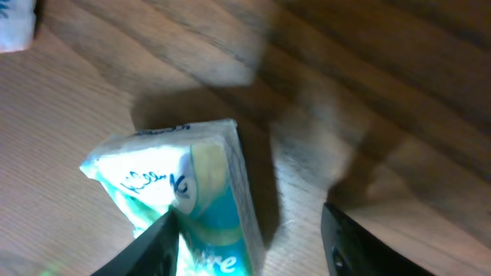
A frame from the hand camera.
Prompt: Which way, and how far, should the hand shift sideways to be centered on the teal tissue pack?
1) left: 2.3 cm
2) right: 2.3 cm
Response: 1)

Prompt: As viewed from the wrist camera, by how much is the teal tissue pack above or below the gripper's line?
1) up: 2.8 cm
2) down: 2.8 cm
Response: 1)

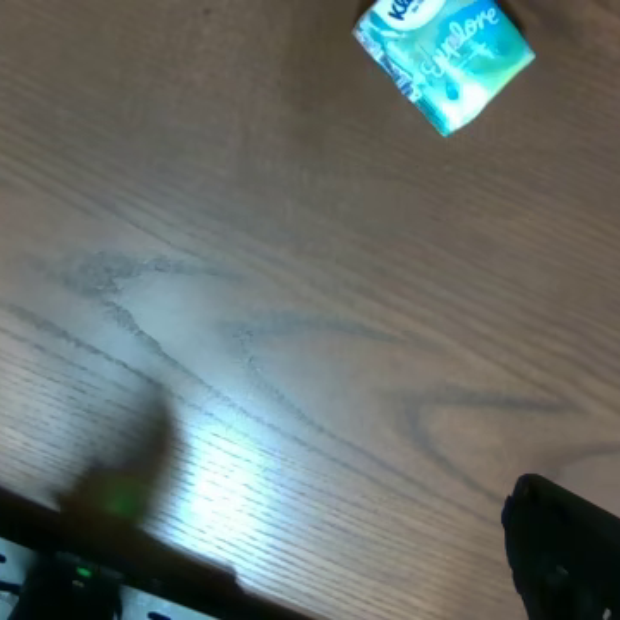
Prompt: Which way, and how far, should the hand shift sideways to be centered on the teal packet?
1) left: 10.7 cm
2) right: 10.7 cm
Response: 2)

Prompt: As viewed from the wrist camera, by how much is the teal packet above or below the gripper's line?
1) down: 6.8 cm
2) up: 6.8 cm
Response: 2)

